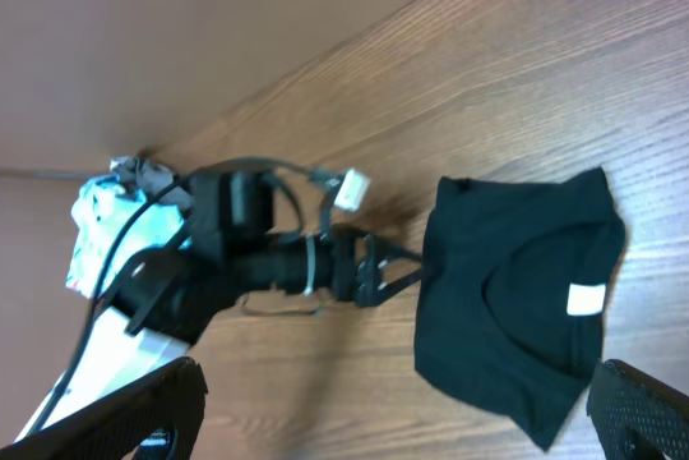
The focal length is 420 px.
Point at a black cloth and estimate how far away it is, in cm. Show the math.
Pixel: (523, 238)
Endpoints: (488, 409), (536, 184)
Size in the image = √((536 − 488)² + (409 − 184)²) = 230 px
Real size ≈ 25.3 cm
Distance = focal length × real size / size in the image = 420 × 25.3 / 230 = 46.2 cm
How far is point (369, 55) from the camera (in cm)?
59.4
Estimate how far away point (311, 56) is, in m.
0.639
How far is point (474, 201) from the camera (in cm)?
47.7
